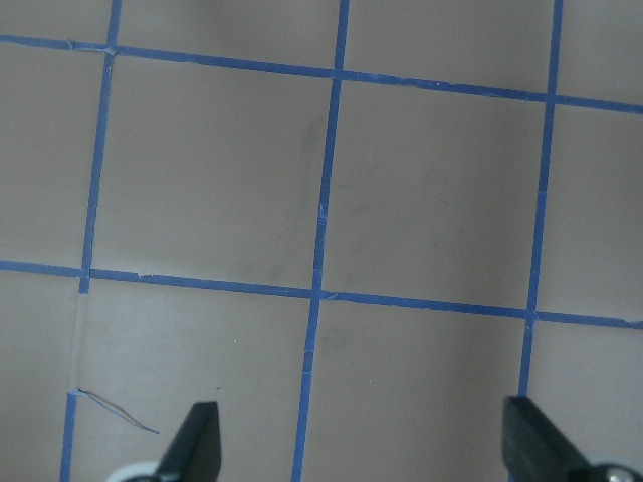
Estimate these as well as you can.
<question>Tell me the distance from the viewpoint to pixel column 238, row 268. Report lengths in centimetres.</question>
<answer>50.1 cm</answer>
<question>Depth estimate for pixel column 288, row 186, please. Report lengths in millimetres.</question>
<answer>503 mm</answer>
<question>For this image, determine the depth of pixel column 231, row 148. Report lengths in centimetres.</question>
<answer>50.1 cm</answer>
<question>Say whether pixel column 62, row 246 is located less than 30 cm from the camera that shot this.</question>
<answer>no</answer>
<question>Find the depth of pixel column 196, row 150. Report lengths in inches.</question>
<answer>19.7 in</answer>
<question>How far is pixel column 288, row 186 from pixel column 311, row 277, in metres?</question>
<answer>0.102 m</answer>
